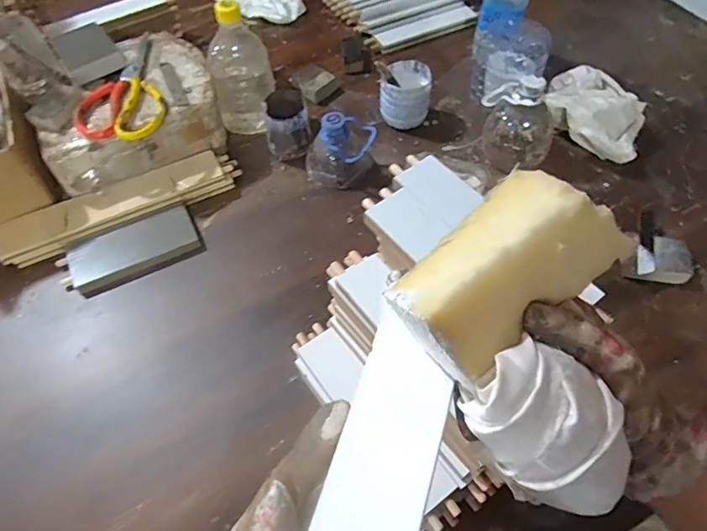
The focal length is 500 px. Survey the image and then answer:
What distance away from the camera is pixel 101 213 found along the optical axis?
626mm

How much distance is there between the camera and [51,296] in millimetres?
592

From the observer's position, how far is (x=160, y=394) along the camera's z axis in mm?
539

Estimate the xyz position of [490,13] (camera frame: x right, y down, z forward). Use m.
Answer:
(0.209, -0.383, 0.754)

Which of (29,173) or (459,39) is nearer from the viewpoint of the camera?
(29,173)

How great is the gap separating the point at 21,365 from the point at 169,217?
0.752 ft

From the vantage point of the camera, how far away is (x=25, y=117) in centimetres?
60.8

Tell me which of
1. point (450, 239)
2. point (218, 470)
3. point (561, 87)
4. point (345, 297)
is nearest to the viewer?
point (450, 239)

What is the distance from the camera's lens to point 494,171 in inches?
27.77

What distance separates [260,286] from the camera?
1.998 ft

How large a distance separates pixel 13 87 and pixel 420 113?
53.8 cm

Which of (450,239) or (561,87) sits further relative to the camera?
(561,87)

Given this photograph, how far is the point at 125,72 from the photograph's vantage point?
0.662 m

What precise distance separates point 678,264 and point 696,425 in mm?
379

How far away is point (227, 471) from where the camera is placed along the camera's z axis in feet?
1.632

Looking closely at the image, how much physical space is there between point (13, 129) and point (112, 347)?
286 millimetres

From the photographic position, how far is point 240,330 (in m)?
0.580

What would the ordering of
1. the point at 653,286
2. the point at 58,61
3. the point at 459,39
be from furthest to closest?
the point at 459,39, the point at 58,61, the point at 653,286

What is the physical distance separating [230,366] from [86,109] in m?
0.373

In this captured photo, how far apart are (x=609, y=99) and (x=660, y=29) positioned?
311mm

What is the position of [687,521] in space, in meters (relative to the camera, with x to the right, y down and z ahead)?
(0.185, 0.141, 0.274)

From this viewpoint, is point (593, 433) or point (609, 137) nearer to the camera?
point (593, 433)

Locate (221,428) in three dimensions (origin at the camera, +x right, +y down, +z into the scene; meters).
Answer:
(-0.139, 0.171, 0.520)
